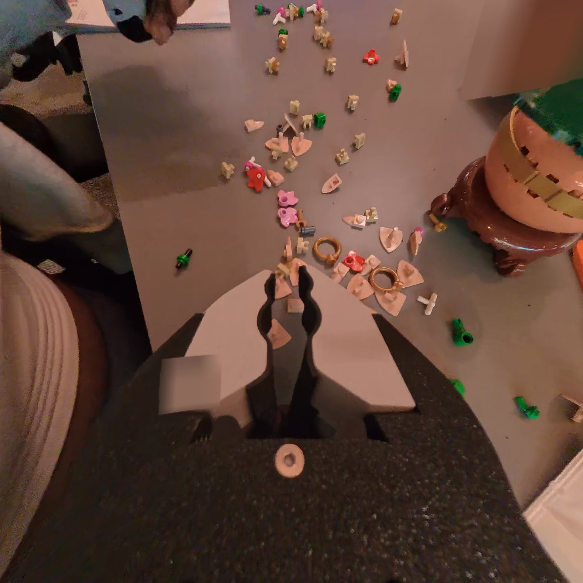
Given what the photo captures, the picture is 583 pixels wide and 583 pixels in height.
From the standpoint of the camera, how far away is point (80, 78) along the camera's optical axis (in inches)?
46.46

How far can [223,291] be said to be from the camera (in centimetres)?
15.6

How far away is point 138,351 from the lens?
213mm

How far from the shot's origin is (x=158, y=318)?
15.0cm

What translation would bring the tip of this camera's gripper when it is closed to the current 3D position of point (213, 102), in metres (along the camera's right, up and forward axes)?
(-0.066, 0.152, 0.067)

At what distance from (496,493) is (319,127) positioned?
237mm

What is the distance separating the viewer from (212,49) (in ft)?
0.764

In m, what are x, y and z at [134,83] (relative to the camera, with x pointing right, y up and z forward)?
(-0.138, 0.183, 0.215)

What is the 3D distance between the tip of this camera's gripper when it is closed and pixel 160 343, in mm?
87

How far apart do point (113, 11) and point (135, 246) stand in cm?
16.3

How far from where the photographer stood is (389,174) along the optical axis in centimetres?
19.1

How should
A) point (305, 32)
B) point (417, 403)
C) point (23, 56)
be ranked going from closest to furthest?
point (417, 403)
point (305, 32)
point (23, 56)

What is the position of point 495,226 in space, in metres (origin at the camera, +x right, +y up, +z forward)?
(0.123, 0.040, 0.148)

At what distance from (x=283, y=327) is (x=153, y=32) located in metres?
0.220

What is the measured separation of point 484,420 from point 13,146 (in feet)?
1.118

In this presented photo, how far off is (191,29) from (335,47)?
0.471 ft

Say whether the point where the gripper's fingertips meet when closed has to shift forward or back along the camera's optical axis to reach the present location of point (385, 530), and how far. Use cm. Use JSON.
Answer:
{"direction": "back", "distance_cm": 10.2}

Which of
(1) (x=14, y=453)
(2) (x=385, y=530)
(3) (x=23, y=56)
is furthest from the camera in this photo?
(3) (x=23, y=56)

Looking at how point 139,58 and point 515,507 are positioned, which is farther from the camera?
point 139,58

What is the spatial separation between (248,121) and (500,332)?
237 millimetres

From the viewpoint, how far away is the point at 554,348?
15.0 cm

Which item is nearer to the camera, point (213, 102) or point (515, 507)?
point (515, 507)

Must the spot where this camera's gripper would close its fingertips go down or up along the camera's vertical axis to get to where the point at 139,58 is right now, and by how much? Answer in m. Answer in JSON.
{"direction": "up", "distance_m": 0.204}

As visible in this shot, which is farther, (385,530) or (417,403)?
(417,403)

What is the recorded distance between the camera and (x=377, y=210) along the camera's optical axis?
179 mm

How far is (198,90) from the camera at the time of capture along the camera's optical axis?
21.5 cm

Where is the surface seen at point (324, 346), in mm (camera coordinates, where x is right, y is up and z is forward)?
(11, -18, 80)
